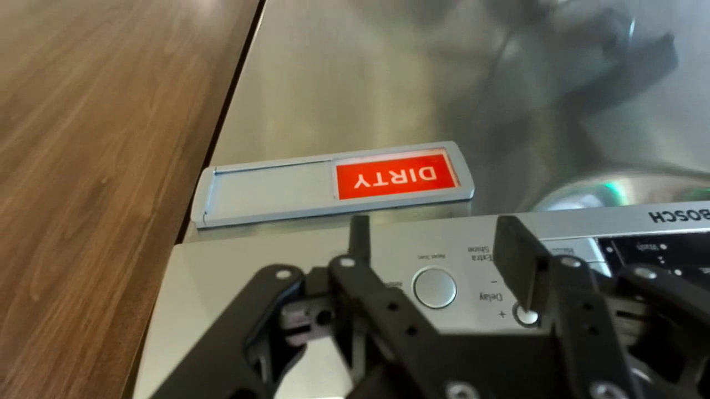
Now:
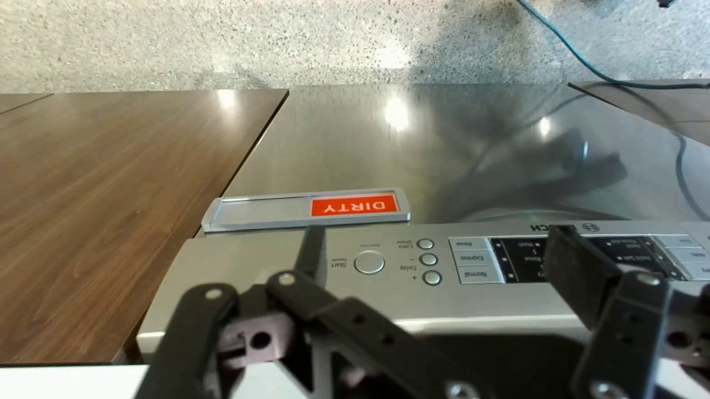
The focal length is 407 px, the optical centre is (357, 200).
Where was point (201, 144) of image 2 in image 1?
[172, 61]
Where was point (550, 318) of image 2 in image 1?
hidden
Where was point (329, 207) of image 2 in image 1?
[361, 179]
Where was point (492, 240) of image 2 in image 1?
[601, 242]
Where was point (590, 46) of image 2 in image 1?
out of view
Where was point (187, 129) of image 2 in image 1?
[151, 34]
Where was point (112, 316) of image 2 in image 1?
[92, 368]
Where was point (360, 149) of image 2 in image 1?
[384, 66]
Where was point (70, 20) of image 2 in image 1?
out of view
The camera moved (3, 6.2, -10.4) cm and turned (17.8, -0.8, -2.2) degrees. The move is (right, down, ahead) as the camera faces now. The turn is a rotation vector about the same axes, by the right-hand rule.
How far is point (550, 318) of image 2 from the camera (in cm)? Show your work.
In image 1: hidden, so can't triangulate
Depth by eye ≈ 24.8 cm
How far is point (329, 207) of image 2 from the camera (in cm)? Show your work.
In image 1: (361, 179)
Lens distortion: small
Without the rotation = (361, 179) rotated by (-17.8, 0.8, 2.2) degrees = (365, 308)
Parallax in y = 308 − 207 = 101 px
Pixels from centre = 308 − 200 = 108 px
Depth = (focal length × move down − pixels from centre × move ahead) / parallax = (407 × 6.2 − 108 × (-10.4)) / 101 = (2523.4 − (-1123.2)) / 101 = 3646.6 / 101 = 36.1 cm
